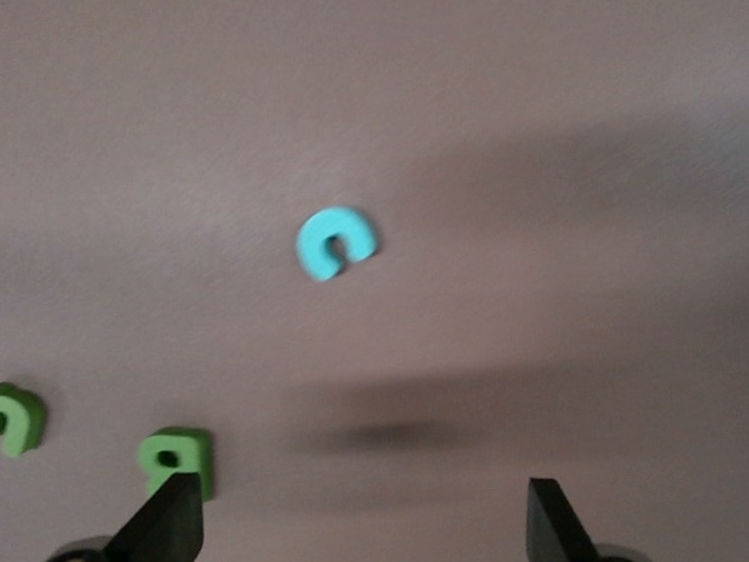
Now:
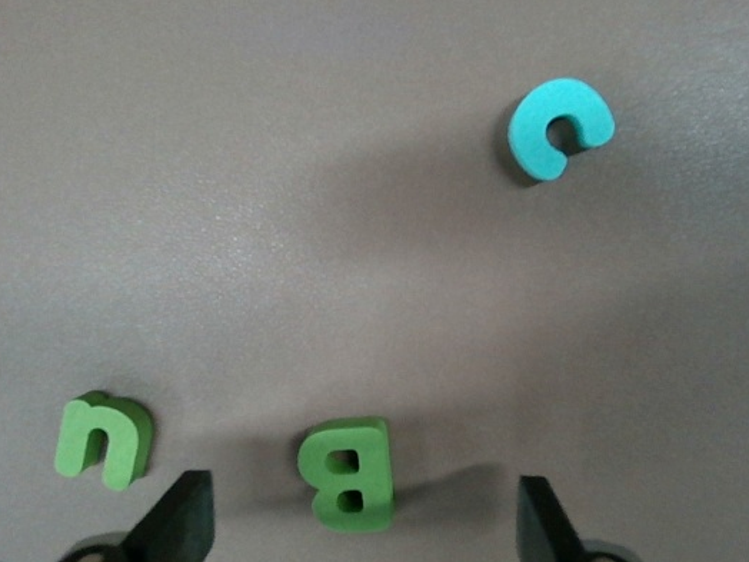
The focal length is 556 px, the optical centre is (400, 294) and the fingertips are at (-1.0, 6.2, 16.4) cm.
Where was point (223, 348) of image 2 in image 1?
[98, 365]
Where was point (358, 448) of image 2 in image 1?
[180, 450]
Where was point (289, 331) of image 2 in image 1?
[144, 358]
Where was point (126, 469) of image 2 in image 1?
[19, 443]
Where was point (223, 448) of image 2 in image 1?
[92, 435]
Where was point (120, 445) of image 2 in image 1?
[16, 425]
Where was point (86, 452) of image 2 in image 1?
out of view
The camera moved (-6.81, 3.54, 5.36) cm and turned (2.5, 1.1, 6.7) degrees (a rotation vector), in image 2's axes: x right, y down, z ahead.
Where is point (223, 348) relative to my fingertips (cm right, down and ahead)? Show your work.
Match in image 1: (98, 365)
Lens distortion: small
Corrected for the turn = (98, 365) rotated by (-2.5, -1.1, -6.7) degrees = (94, 427)
Disparity in x = 94 - 223 = -129 px
Pixels from centre = 94 - 400 = -306 px
Depth = (focal length × move right - pixels from centre × move ahead) / disparity = (556 × (-6.81) - (-306) × 5.36) / (-129) = (-3786.36 - (-1640.16)) / (-129) = -2146.2 / (-129) = 16.6 cm
Right of the camera = (x - centre x) × depth / focal length = (223 - 400) × 16.6 / 556 = -5.3 cm
Down from the camera = (y - centre y) × depth / focal length = (348 - 294) × 16.6 / 556 = 1.6 cm
Offset = (right, down, depth) - fingertips = (-5.3, 1.6, 16.6) - (-1.0, 6.2, 16.4) = (-4.3, -4.6, 0.2) cm
If I closed now, would that point be between the fingertips? no
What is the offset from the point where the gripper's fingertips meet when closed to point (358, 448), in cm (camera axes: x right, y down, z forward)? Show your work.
Match in image 1: (180, 450)
Lens distortion: small
Corrected for the turn = (180, 450) rotated by (-2.5, -1.1, -6.7) degrees = (186, 504)
Disparity in x = 186 - 358 = -172 px
Pixels from centre = 186 - 400 = -214 px
Depth = (focal length × move right - pixels from centre × move ahead) / disparity = (556 × (-6.81) - (-214) × 5.36) / (-172) = (-3786.36 - (-1147.04)) / (-172) = -2639.32 / (-172) = 15.3 cm
Right of the camera = (x - centre x) × depth / focal length = (358 - 400) × 15.3 / 556 = -1.2 cm
Down from the camera = (y - centre y) × depth / focal length = (448 - 294) × 15.3 / 556 = 4.2 cm
Offset = (right, down, depth) - fingertips = (-1.2, 4.2, 15.3) - (-1.0, 6.2, 16.4) = (-0.2, -2.0, -1.1) cm
If I closed now, would that point be between the fingertips? no
